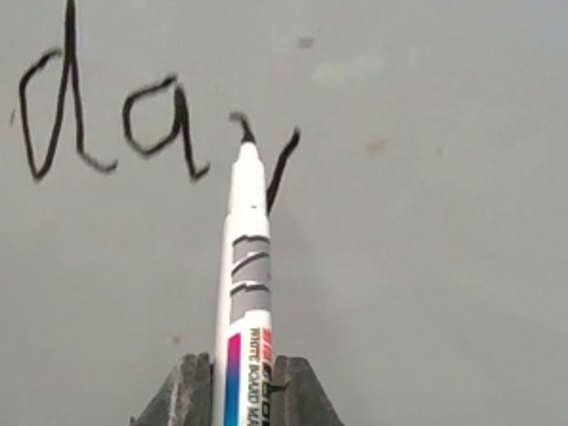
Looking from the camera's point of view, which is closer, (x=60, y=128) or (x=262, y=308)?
(x=262, y=308)

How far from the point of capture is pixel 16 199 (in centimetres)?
26.3

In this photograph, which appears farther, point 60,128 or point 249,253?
point 60,128

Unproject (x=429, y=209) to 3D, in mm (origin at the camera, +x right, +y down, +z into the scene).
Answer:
(39, -1, 222)

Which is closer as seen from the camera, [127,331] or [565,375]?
[565,375]

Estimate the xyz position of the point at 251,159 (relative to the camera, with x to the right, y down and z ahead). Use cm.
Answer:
(-0.8, -1.2, 19.8)

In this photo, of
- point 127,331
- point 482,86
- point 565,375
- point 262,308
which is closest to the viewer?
point 262,308

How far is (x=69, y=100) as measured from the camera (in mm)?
240

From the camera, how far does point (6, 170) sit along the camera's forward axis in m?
0.259

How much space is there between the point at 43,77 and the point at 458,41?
0.384 feet

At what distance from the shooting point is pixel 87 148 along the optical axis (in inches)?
9.70

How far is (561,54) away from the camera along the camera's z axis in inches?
7.66

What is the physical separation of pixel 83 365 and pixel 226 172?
0.099 m

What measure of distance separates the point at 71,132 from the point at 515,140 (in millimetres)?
126

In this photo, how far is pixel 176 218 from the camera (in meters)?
0.248

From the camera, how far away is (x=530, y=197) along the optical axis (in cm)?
21.2

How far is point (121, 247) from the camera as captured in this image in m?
0.259

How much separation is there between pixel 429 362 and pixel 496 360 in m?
0.020

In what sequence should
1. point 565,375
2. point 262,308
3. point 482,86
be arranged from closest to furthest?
point 262,308
point 482,86
point 565,375

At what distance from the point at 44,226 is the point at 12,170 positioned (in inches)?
0.79

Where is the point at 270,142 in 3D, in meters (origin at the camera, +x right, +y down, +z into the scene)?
(-0.004, -0.019, 0.228)

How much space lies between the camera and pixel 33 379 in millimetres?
298

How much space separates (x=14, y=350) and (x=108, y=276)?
56 millimetres
